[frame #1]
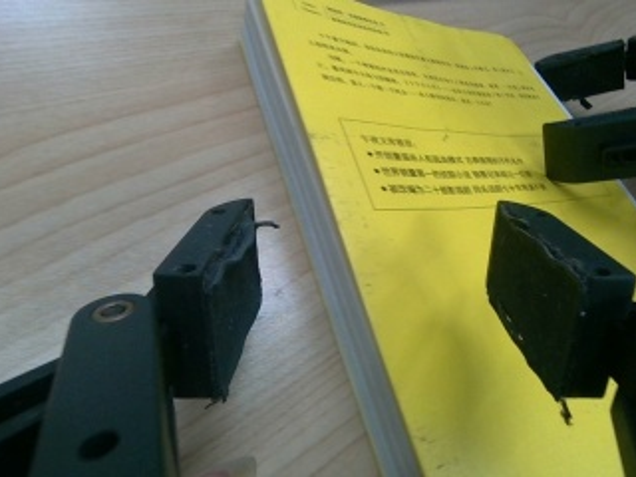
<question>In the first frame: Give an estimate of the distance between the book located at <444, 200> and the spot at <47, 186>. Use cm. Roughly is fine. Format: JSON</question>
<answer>{"value_cm": 11}</answer>
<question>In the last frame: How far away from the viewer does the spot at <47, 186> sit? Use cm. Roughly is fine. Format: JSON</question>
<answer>{"value_cm": 12}</answer>
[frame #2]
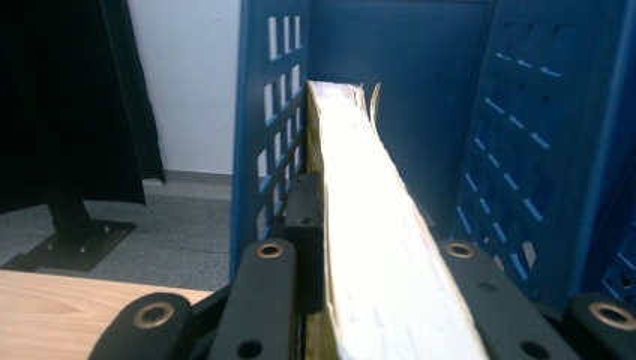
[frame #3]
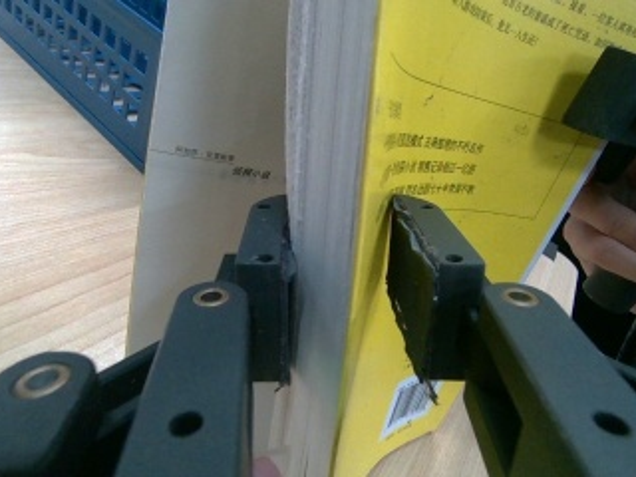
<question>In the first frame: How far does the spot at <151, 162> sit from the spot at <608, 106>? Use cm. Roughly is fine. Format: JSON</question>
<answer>{"value_cm": 26}</answer>
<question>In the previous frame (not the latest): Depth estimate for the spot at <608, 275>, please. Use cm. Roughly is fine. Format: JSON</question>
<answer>{"value_cm": 17}</answer>
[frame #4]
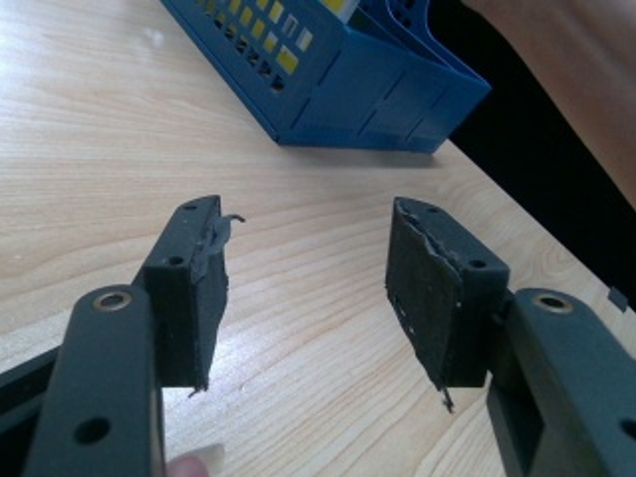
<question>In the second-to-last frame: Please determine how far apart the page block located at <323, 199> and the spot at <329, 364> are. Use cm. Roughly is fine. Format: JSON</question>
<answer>{"value_cm": 4}</answer>
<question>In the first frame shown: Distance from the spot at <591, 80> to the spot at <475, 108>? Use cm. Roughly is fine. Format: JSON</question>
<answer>{"value_cm": 9}</answer>
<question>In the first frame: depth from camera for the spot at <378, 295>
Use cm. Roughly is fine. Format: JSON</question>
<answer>{"value_cm": 11}</answer>
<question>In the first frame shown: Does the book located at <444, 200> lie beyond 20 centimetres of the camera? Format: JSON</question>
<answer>{"value": false}</answer>
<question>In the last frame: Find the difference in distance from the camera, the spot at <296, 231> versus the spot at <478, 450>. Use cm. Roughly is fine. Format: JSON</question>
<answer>{"value_cm": 4}</answer>
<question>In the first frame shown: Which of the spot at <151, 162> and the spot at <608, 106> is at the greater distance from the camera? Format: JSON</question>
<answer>{"value": "spot at <608, 106>"}</answer>
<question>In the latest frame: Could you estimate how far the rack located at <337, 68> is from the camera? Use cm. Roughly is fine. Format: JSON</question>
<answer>{"value_cm": 28}</answer>
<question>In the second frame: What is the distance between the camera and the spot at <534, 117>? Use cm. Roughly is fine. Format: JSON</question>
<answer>{"value_cm": 8}</answer>
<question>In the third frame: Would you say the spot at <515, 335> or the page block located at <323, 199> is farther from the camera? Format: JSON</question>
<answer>{"value": "page block located at <323, 199>"}</answer>
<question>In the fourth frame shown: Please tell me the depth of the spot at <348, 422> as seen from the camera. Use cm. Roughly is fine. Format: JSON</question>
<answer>{"value_cm": 18}</answer>
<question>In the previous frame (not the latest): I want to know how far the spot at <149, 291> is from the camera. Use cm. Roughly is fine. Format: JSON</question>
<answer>{"value_cm": 14}</answer>
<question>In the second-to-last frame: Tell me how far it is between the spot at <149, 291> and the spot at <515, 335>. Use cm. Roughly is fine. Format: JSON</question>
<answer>{"value_cm": 11}</answer>
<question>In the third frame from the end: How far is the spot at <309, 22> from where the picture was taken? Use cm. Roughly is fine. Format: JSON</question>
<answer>{"value_cm": 15}</answer>
